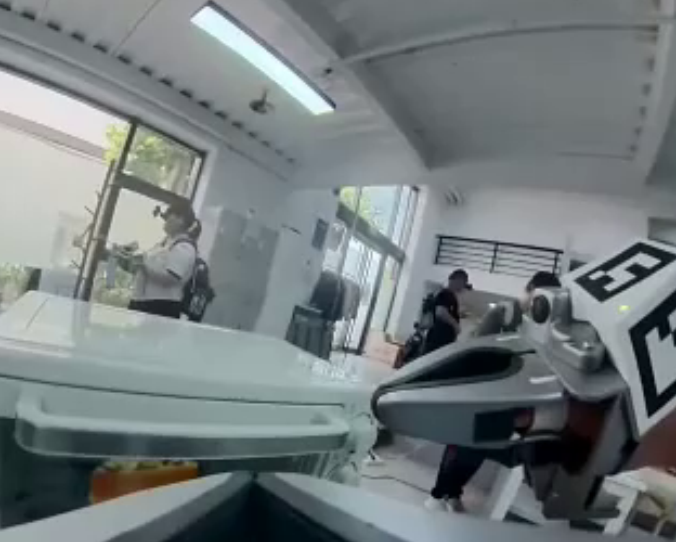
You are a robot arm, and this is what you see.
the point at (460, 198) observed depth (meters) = 6.73
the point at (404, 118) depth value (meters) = 2.82
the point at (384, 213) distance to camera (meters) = 5.73
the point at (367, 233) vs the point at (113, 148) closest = point at (113, 148)
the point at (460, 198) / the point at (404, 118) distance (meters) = 4.34
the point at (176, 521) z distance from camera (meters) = 0.06
